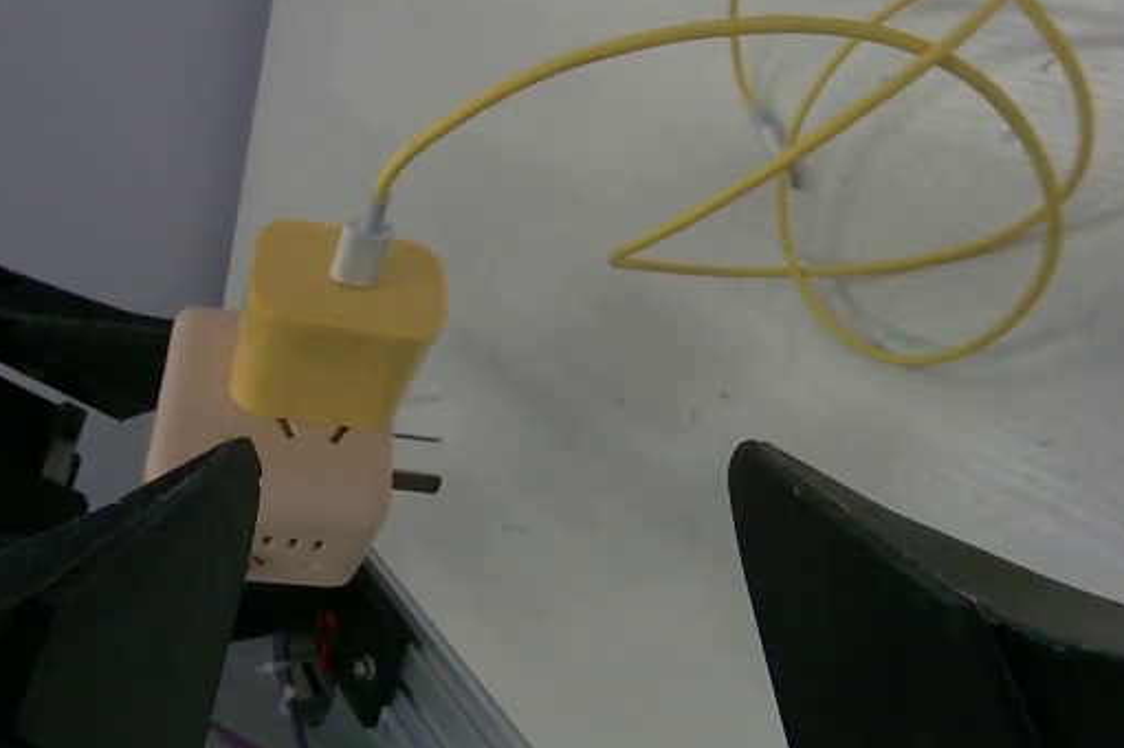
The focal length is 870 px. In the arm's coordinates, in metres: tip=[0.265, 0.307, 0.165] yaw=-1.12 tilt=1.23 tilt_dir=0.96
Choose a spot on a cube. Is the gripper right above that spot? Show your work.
Cube: pixel (322, 482)
Where the gripper would land: (942, 453)
Error right in the picture ≈ -0.071 m
Error up in the picture ≈ -0.006 m
Picture right, in the arm's axes = (cos(yaw), sin(yaw)) = (cos(-1.12), sin(-1.12)) = (0.436, -0.900)
Picture up, in the arm's axes = (-sin(yaw), cos(yaw)) = (0.900, 0.436)
Move = error right × picture right + error up × picture up = -0.071 × (0.436, -0.900) + (-0.006) × (0.900, 0.436) = (-0.036, 0.061) m
Target = tip + move = (0.265, 0.307) + (-0.036, 0.061) = (0.229, 0.368) m
Distance to move = √((-0.036)² + 0.061²) = 0.071 m
Lined up (within 0.02 m)? 0.071 ≥ 0.02, so no
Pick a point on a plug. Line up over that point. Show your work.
Plug: pixel (342, 324)
Where the gripper would land: (942, 453)
Error right in the picture ≈ -0.043 m
Error up in the picture ≈ 0.029 m
Picture right, in the arm's axes = (cos(yaw), sin(yaw)) = (cos(-1.12), sin(-1.12)) = (0.436, -0.900)
Picture up, in the arm's axes = (-sin(yaw), cos(yaw)) = (0.900, 0.436)
Move = error right × picture right + error up × picture up = -0.043 × (0.436, -0.900) + 0.029 × (0.900, 0.436) = (0.007, 0.051) m
Target = tip + move = (0.265, 0.307) + (0.007, 0.051) = (0.272, 0.358) m
Distance to move = √(0.007² + 0.051²) = 0.051 m
Lined up before moving (within 0.02 m)? 0.051 ≥ 0.02, so no
